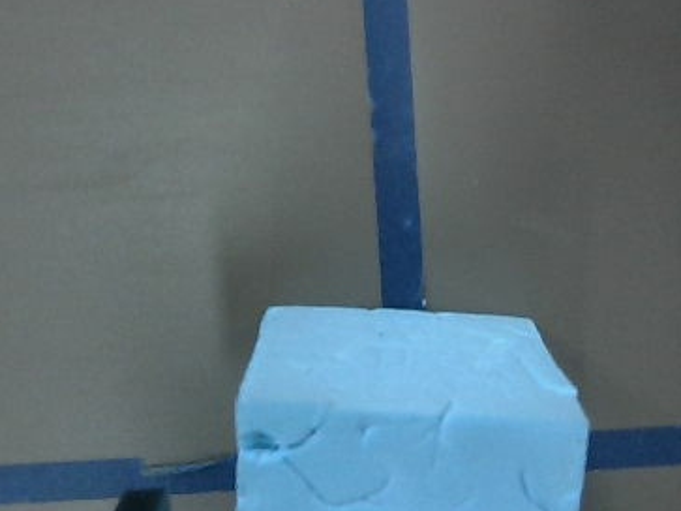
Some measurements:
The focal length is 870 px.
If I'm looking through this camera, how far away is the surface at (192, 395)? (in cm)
21.0

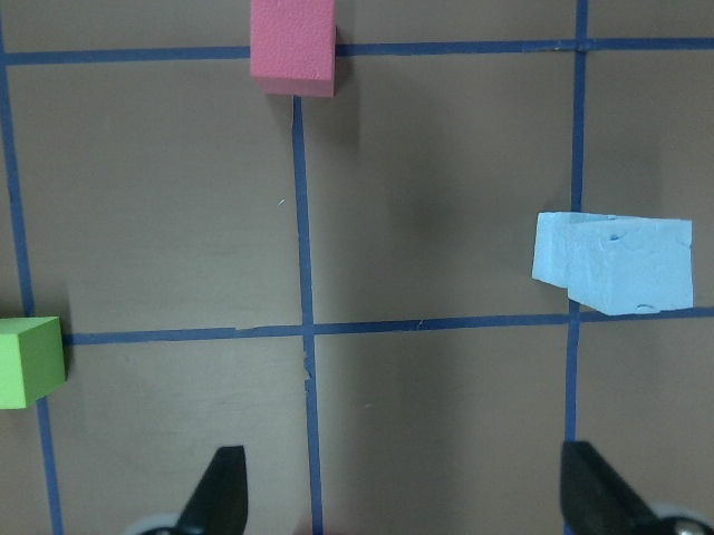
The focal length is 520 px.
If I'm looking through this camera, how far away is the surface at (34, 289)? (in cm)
45.1

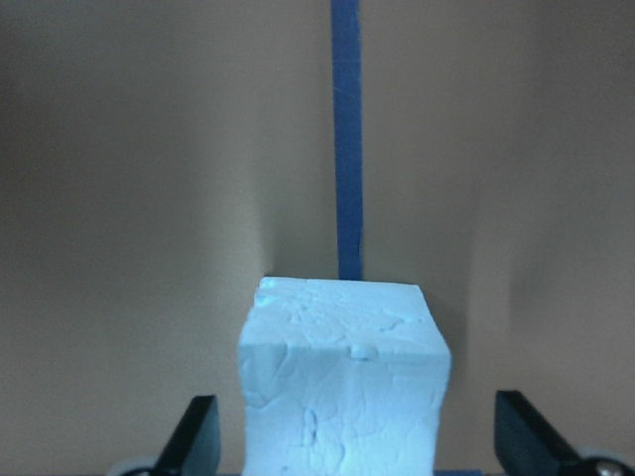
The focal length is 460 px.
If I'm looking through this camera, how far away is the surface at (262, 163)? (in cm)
17.3

